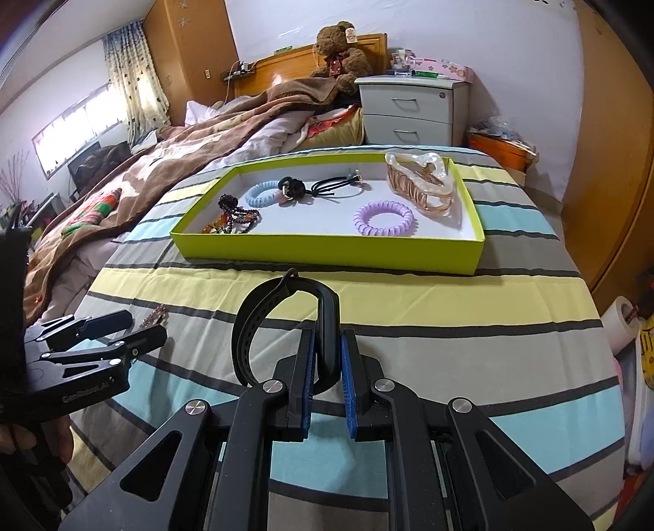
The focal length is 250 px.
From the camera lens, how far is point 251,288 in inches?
7.62

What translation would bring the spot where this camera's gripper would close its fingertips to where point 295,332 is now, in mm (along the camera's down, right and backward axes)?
(1, -21, -31)

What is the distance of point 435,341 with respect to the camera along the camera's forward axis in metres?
0.14

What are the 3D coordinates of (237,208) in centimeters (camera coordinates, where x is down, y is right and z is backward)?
(-7.2, -9.6, -25.8)

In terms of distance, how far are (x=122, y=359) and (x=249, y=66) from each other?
221.9 cm

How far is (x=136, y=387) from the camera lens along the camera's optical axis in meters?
0.14

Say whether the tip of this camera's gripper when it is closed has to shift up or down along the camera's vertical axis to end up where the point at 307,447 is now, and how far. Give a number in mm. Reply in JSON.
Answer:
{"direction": "down", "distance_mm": 55}

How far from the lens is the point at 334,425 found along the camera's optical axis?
0.382 ft

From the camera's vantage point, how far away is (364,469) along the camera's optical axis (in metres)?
0.10

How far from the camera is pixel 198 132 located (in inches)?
44.28

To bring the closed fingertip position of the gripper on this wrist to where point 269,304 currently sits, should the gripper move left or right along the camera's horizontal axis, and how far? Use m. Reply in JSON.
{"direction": "left", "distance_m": 0.031}

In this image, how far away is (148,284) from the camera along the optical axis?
21.9cm

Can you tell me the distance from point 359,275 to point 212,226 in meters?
0.17

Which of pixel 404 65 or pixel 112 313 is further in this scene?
pixel 404 65

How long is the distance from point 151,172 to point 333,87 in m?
0.88

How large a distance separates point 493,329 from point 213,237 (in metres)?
0.22

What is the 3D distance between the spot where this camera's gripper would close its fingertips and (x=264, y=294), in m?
0.04

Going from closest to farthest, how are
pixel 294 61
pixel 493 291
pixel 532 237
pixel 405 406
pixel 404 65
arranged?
pixel 405 406, pixel 493 291, pixel 532 237, pixel 404 65, pixel 294 61

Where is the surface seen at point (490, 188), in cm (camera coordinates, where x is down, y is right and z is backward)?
(-10.4, 19.8, -24.1)

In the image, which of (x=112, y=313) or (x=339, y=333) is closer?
(x=339, y=333)

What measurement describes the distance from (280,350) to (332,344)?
2.18 inches

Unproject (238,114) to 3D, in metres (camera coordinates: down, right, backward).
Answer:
(-0.838, -0.453, -1.074)

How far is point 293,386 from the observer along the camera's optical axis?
78 millimetres

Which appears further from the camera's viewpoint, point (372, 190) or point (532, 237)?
point (372, 190)

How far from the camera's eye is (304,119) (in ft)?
2.81

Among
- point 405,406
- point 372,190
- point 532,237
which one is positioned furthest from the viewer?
point 372,190

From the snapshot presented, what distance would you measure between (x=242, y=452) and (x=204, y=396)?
0.11m
